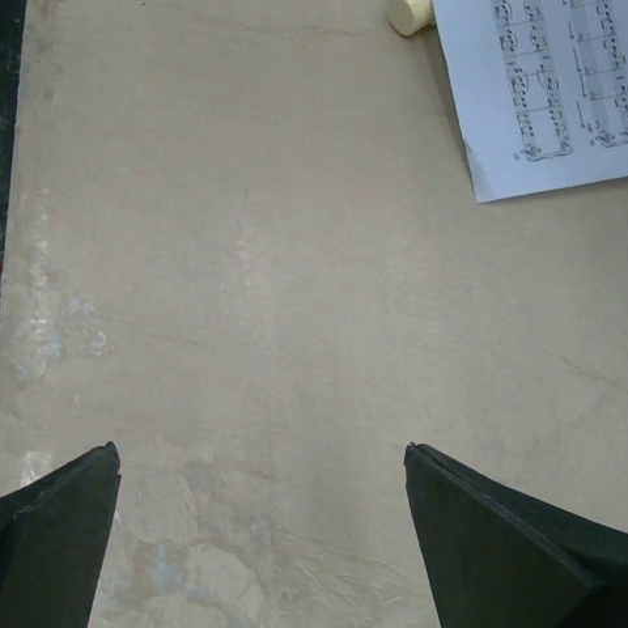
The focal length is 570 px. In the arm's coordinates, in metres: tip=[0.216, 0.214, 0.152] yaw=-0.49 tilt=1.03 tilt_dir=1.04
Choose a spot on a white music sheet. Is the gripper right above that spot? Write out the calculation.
White music sheet: pixel (612, 88)
Where the gripper would land: (244, 478)
Offset right in the picture ≈ 0.218 m
Offset up in the picture ≈ 0.220 m
Picture right, in the arm's axes = (cos(yaw), sin(yaw)) = (cos(-0.49), sin(-0.49)) = (0.882, -0.471)
Picture up, in the arm's axes = (-sin(yaw), cos(yaw)) = (0.471, 0.882)
Move = offset right × picture right + offset up × picture up = 0.218 × (0.882, -0.471) + 0.220 × (0.471, 0.882) = (0.296, 0.091) m
New position = tip + move = (0.216, 0.214) + (0.296, 0.091) = (0.512, 0.305) m
Distance to move = √(0.296² + 0.091²) = 0.310 m
Lined up (within 0.02 m)? 0.310 ≥ 0.02, so no
